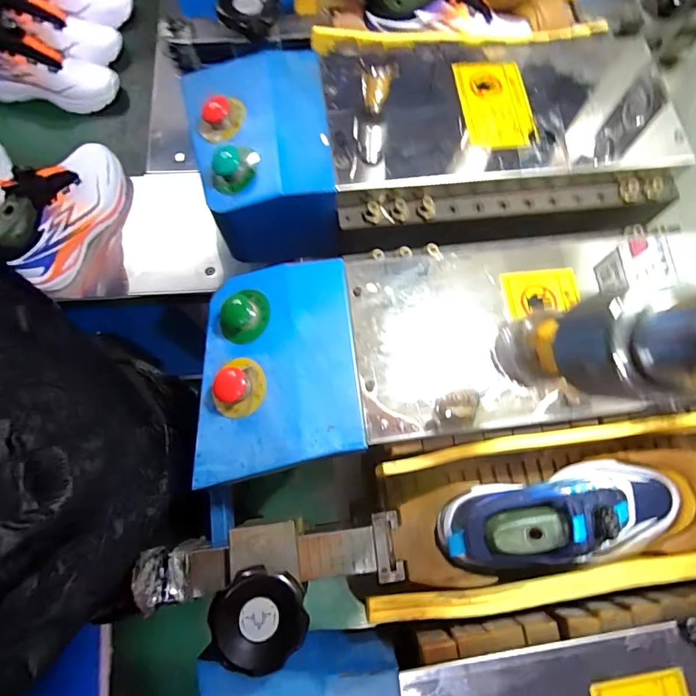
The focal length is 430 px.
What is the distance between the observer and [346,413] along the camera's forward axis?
401 millimetres

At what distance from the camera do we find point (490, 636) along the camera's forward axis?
361 millimetres

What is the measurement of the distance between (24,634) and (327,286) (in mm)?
346

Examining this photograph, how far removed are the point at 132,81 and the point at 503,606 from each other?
108.4 centimetres

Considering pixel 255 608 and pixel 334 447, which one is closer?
pixel 255 608

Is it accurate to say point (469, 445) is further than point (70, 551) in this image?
Yes

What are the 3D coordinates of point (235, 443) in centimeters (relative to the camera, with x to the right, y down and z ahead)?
(-10.7, 9.2, 41.6)

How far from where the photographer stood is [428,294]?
1.452 feet

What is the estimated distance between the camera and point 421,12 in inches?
21.43

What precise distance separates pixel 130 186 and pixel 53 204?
0.151 m

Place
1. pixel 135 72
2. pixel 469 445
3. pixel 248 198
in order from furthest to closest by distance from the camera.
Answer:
pixel 135 72
pixel 248 198
pixel 469 445

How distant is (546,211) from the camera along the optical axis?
500 mm

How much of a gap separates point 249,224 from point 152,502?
1.033 feet

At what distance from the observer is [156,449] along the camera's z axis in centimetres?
46.0

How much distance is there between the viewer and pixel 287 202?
468mm

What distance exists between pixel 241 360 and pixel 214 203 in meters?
0.184

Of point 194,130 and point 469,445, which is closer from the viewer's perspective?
point 469,445

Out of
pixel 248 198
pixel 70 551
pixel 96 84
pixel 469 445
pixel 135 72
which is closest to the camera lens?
pixel 70 551

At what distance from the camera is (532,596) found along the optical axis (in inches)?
14.73

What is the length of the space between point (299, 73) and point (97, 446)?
0.456 metres

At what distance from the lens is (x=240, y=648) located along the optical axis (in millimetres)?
324

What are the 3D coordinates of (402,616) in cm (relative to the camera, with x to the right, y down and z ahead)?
(4.9, 23.6, 36.9)

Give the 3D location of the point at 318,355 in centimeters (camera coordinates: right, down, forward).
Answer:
(-2.8, 0.7, 41.8)
